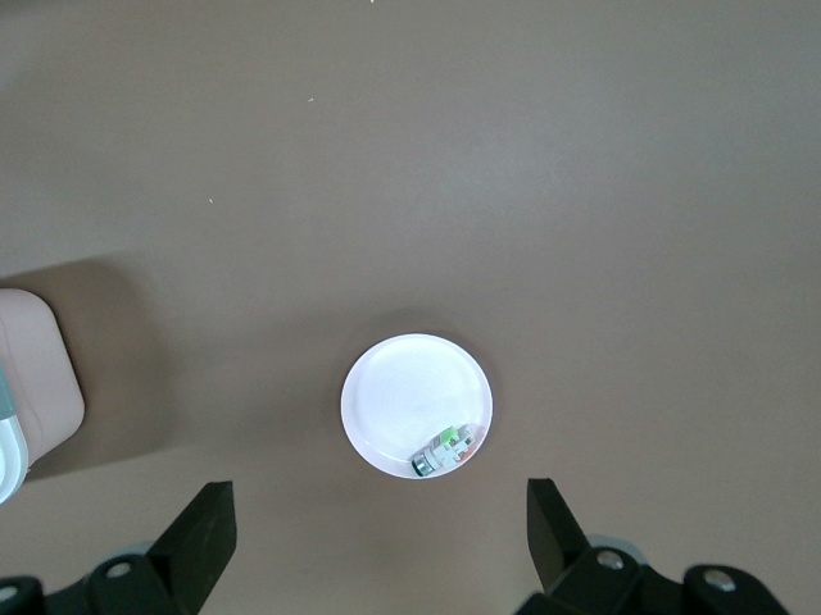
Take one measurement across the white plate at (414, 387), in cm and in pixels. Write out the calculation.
Actual size ≈ 18.3 cm
Edge pixels: (341, 406), (491, 406)
Size in the image = 491 - 341 = 150 px
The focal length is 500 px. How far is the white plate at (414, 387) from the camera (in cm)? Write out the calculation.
Distance from the camera = focal length × actual size / size in the image = 500 × 18.3 / 150 = 61.0 cm
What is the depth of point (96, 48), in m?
0.564
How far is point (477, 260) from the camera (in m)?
0.593
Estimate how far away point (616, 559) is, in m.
0.103
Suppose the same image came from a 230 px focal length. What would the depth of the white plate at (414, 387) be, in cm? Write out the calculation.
Distance from the camera = focal length × actual size / size in the image = 230 × 18.3 / 150 = 28.1 cm
